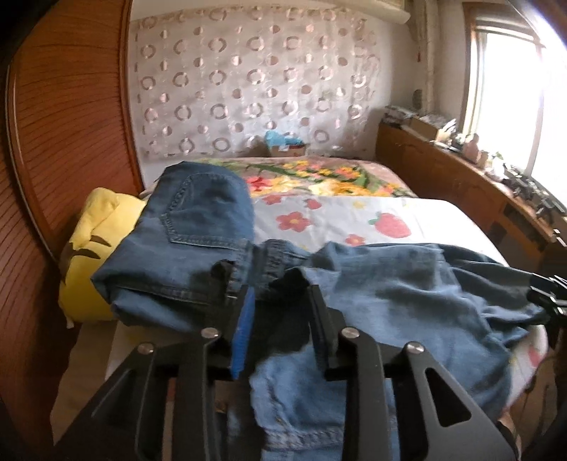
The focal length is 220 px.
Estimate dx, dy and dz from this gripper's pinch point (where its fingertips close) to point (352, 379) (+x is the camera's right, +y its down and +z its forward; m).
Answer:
(0.022, 0.010, -0.077)

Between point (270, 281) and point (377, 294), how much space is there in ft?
0.387

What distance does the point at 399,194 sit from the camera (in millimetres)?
1064

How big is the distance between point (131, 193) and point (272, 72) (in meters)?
1.480

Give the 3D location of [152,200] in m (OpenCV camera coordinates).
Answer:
(-0.195, -0.053, 0.283)

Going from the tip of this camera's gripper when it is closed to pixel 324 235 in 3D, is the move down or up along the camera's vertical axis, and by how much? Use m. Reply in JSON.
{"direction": "up", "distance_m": 0.034}

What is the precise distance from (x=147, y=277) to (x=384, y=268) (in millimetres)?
237

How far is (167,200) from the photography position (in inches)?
11.20

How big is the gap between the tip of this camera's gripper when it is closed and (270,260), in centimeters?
5.4

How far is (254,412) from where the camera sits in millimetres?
108

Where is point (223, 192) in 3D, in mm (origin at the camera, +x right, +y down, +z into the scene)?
(-84, -62, 304)

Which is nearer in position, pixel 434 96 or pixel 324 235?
pixel 324 235

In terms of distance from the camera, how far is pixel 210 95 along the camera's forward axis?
59.43 inches

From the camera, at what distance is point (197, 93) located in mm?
1466

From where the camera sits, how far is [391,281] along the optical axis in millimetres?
216

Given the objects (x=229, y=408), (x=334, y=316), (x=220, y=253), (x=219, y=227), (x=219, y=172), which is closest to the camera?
(x=334, y=316)

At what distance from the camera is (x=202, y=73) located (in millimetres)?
1362

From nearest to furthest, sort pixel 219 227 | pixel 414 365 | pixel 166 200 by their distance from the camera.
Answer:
1. pixel 414 365
2. pixel 219 227
3. pixel 166 200

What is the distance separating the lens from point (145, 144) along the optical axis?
5.335 feet

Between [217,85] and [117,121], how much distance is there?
109.6 cm

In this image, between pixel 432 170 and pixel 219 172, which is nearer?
pixel 219 172

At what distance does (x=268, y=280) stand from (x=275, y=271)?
0.010 m

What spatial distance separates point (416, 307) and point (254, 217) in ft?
0.884

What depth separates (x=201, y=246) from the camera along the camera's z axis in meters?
0.227

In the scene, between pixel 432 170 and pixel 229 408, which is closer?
pixel 229 408

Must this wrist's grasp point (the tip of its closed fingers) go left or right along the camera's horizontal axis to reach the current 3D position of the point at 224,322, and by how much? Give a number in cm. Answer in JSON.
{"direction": "left", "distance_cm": 2.3}

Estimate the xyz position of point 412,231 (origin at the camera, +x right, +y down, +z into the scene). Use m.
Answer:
(0.238, -0.008, 0.347)
